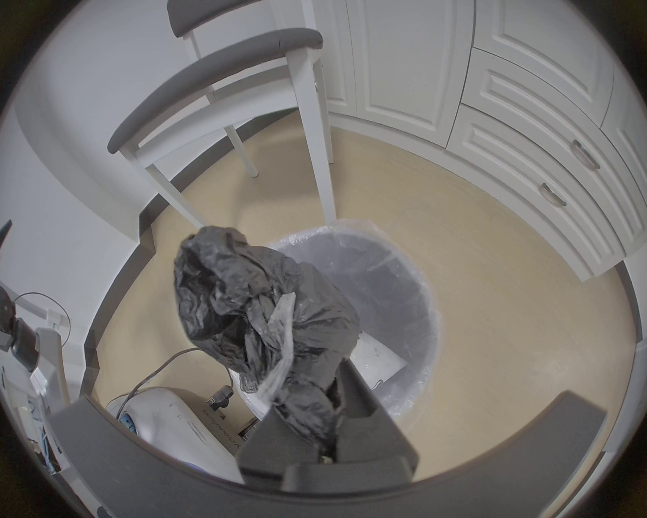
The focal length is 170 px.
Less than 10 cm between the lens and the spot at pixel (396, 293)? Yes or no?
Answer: no
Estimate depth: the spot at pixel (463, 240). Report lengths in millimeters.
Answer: 421 mm
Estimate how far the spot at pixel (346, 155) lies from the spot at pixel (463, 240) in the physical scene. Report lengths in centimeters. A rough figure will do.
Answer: 54 cm
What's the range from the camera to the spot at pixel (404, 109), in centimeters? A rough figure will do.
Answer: 47 cm
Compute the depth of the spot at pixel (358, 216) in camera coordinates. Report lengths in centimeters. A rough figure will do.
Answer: 51 cm
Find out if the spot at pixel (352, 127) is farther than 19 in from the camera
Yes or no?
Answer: yes
